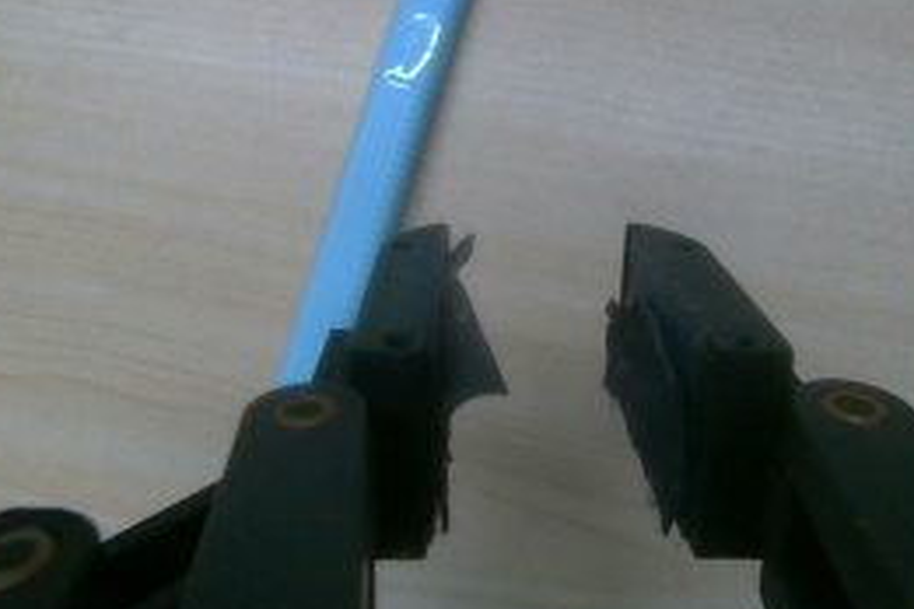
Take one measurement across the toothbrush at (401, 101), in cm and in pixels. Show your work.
Real size ≈ 1.3 cm
Edges: (370, 92), (433, 112)
Size in the image = √((433 − 370)² + (112 − 92)²) = 66 px
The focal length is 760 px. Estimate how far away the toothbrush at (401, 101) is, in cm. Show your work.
Distance from the camera = focal length × real size ÷ size in the image = 760 × 1.3 ÷ 66 = 15.0 cm
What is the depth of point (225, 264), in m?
0.147
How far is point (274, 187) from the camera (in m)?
0.148
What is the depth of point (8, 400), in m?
0.148
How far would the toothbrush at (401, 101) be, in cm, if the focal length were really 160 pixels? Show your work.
Distance from the camera = focal length × real size ÷ size in the image = 160 × 1.3 ÷ 66 = 3.2 cm
